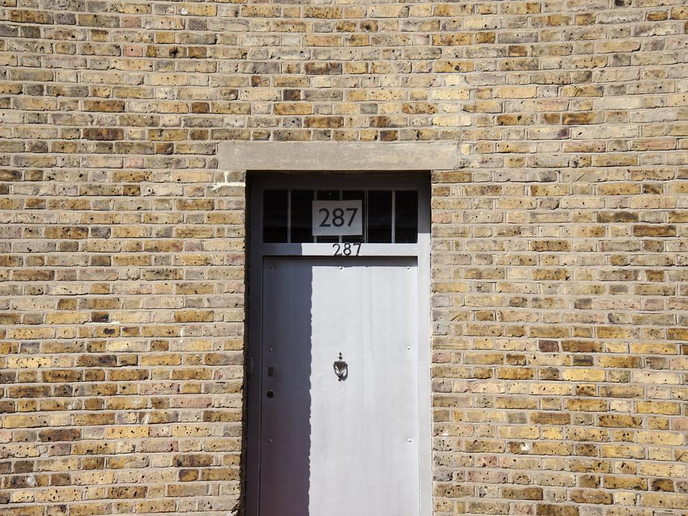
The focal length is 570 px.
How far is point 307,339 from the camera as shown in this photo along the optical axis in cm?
350

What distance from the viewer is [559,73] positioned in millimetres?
3314

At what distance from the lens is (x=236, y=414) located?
3.22 m

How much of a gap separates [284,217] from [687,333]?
240cm

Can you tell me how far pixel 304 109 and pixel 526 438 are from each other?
7.41ft

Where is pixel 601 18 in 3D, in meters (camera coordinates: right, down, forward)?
(1.49, -1.39, 3.31)

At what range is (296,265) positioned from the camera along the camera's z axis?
3.56m

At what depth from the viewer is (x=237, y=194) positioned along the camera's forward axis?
3330 millimetres

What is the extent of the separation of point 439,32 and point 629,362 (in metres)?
2.18

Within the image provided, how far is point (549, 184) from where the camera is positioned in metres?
3.28

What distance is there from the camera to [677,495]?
10.1 feet

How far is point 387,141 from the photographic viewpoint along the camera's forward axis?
3.35 m

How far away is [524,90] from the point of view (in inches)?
131

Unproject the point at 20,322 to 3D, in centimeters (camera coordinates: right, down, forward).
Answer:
(-183, 36, 324)

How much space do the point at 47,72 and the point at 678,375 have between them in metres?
3.96

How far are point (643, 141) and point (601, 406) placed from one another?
1.51 meters

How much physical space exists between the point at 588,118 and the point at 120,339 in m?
2.96

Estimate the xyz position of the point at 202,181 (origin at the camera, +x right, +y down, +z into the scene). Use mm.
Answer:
(-826, -448, 3331)
